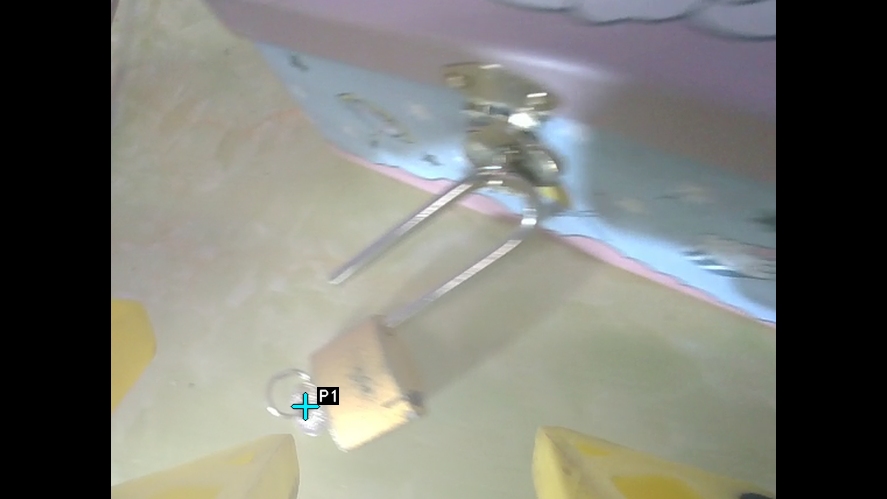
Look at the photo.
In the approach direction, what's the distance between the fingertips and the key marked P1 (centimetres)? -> 4.2 centimetres
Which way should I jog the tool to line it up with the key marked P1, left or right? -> left
